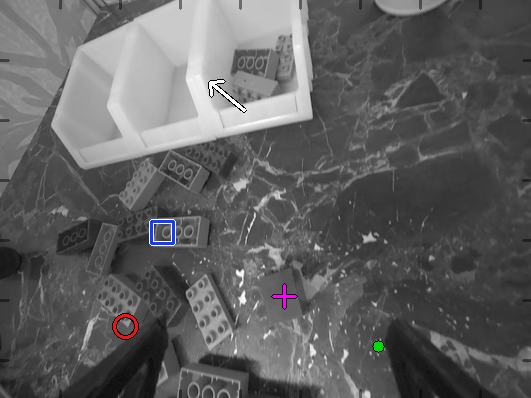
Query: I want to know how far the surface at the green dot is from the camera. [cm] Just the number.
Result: 18.6
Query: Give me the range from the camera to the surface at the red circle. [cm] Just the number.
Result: 28.5
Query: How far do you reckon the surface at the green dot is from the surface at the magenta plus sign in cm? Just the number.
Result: 8.9
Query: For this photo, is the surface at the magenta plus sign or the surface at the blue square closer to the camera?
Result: surface at the magenta plus sign
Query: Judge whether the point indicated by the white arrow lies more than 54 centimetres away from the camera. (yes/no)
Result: No.
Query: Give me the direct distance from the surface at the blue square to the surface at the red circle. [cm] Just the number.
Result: 12.1
